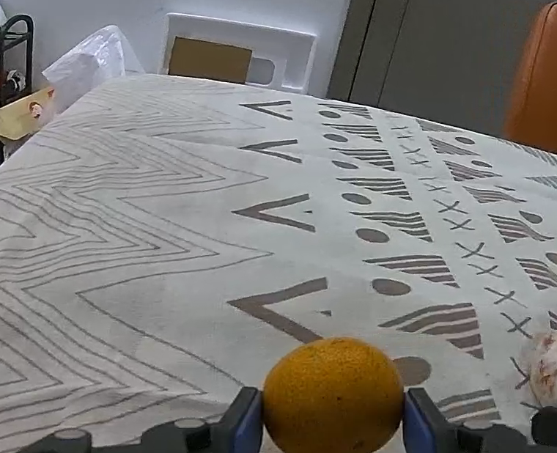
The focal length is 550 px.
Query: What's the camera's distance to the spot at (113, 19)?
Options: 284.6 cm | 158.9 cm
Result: 158.9 cm
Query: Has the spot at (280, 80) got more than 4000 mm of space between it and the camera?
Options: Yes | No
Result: No
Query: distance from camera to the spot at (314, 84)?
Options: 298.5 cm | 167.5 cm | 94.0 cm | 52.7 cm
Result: 167.5 cm
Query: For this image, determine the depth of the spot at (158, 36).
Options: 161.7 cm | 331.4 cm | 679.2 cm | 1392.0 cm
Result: 161.7 cm
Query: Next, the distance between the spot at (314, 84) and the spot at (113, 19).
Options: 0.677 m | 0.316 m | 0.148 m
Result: 0.677 m
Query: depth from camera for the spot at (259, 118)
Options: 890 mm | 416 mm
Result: 416 mm
